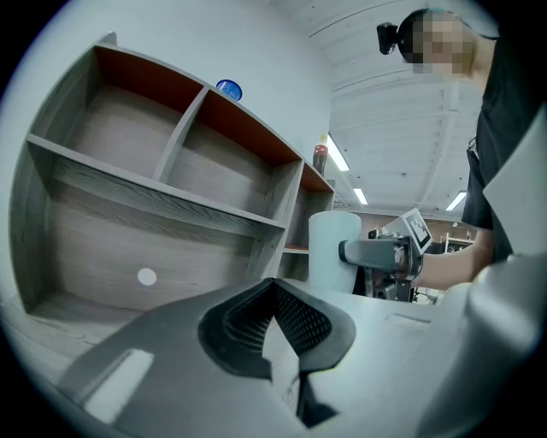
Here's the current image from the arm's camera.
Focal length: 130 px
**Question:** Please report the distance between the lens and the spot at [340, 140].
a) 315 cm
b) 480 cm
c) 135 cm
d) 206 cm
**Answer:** d) 206 cm

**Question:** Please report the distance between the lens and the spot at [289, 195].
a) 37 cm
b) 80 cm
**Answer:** a) 37 cm

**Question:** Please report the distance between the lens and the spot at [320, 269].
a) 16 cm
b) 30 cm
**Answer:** a) 16 cm

